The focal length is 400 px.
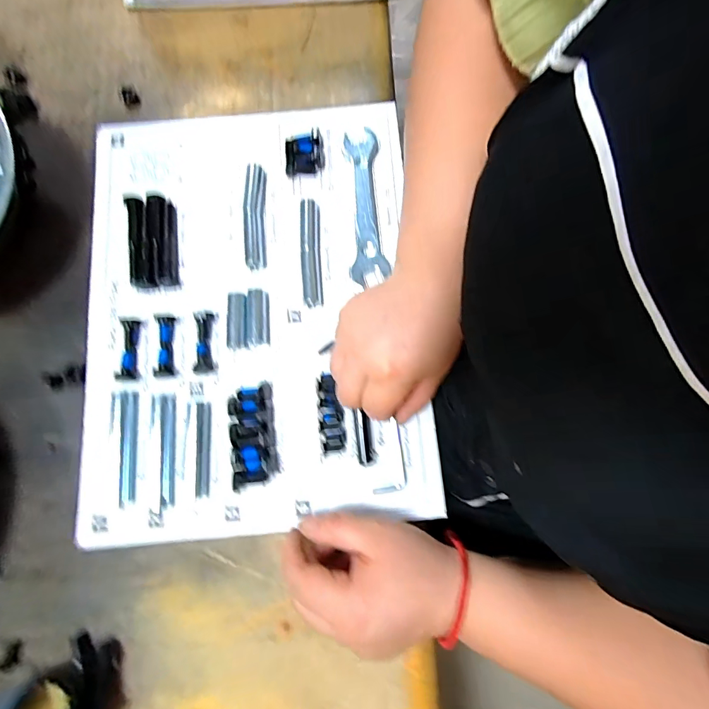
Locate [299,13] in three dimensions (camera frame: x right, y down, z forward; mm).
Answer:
(-57, -349, 410)

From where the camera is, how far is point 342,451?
31.9cm

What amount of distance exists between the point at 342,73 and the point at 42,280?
342mm

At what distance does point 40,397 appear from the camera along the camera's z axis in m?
0.334

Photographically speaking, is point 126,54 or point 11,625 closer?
point 11,625

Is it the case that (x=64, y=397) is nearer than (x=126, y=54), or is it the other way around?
(x=64, y=397)

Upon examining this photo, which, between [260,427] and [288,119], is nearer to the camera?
[260,427]

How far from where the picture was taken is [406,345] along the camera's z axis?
25.0cm

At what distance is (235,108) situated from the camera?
0.393 metres

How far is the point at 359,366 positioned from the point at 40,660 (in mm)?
330

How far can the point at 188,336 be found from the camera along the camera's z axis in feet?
1.110

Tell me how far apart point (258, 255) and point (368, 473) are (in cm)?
20.3

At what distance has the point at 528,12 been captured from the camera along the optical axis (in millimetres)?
212

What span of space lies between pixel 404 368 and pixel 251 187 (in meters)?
0.224

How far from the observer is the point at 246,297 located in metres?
0.336

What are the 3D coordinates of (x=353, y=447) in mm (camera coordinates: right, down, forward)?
(-1, 75, 320)

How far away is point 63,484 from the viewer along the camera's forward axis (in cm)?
32.2

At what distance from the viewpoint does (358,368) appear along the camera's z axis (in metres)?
0.261

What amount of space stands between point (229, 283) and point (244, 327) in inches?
1.79

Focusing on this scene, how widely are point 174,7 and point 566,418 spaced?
0.532 metres

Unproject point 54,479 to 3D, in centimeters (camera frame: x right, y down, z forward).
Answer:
(-24.3, 10.1, 32.4)
